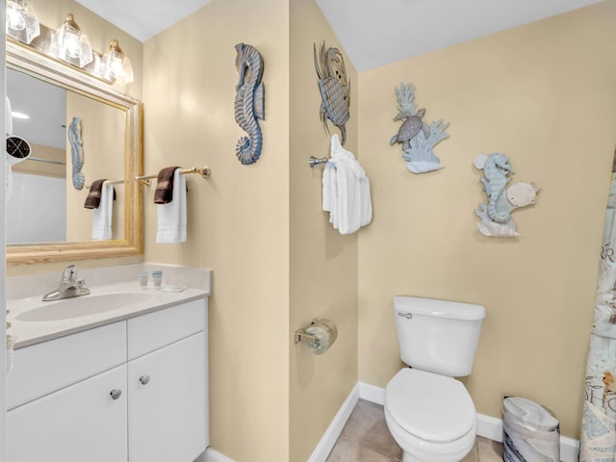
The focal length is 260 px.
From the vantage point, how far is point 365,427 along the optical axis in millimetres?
1621

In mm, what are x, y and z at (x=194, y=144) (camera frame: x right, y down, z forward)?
(-601, -457, 1387)

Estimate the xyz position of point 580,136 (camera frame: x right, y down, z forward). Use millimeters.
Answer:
(1390, -483, 1330)

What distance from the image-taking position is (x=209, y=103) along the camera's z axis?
1325 millimetres

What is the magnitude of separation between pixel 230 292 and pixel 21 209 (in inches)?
38.8

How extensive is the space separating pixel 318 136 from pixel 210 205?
653 millimetres

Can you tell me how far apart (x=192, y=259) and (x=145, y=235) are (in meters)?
0.44

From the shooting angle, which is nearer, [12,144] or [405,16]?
[12,144]

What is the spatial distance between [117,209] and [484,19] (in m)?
2.29

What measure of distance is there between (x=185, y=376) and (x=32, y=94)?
1.47 metres

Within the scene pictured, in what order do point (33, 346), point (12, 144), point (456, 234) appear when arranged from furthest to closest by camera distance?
point (456, 234)
point (12, 144)
point (33, 346)

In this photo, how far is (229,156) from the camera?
1252mm

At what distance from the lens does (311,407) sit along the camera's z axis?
4.19 feet

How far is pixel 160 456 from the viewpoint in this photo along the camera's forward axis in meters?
1.09

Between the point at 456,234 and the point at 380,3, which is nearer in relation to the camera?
the point at 380,3

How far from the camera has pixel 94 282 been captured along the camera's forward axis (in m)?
1.38

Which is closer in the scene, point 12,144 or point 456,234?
point 12,144

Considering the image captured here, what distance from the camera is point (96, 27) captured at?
140 cm

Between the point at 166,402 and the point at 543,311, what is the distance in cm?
193

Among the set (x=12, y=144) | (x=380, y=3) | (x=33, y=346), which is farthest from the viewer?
(x=380, y=3)

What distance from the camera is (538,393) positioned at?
1431mm

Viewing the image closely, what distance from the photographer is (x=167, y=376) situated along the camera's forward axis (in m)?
1.12

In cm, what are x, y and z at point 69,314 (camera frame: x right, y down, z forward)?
(-106, 37, 116)
